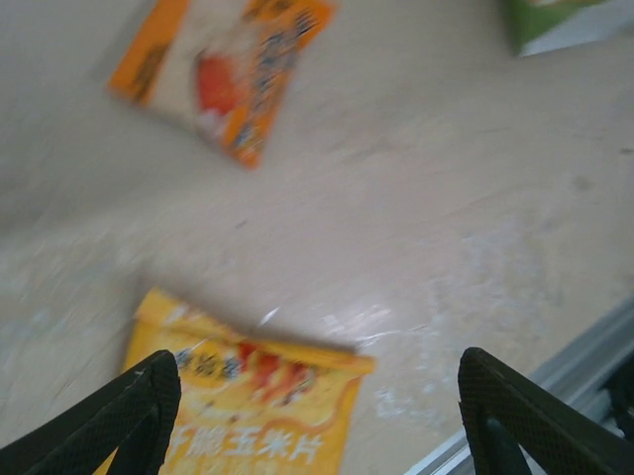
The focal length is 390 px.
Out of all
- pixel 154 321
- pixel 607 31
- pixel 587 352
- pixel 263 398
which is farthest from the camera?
pixel 587 352

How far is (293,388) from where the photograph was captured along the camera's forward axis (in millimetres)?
202

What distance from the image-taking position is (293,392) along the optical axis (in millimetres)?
202

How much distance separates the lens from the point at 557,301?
318 mm

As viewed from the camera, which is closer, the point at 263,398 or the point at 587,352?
the point at 263,398

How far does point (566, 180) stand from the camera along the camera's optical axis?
31.9 centimetres

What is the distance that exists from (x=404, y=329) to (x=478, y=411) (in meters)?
0.17

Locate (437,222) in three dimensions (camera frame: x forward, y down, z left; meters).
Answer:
(0.263, -0.009, -0.085)

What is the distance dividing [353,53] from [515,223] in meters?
0.18

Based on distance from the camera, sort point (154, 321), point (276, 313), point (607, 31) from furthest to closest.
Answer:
point (607, 31) > point (276, 313) > point (154, 321)

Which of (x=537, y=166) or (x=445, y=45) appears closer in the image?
(x=445, y=45)

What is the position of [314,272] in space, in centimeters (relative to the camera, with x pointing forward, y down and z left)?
(22.6, 2.2, -0.1)

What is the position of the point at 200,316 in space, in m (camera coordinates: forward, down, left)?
(0.180, 0.038, 0.052)

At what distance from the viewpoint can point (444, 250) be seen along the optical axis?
10.50 inches

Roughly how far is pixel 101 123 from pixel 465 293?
0.25 metres

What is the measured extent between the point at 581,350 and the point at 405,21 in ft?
1.02

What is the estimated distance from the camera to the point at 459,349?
0.28 m

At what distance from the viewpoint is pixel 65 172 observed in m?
0.17

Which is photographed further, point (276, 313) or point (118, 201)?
point (276, 313)

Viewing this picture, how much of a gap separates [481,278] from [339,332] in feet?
0.40

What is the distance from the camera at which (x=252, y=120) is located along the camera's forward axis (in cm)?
19.6

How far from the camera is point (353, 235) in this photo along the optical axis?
0.776 feet

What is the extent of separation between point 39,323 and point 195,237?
3.08 inches
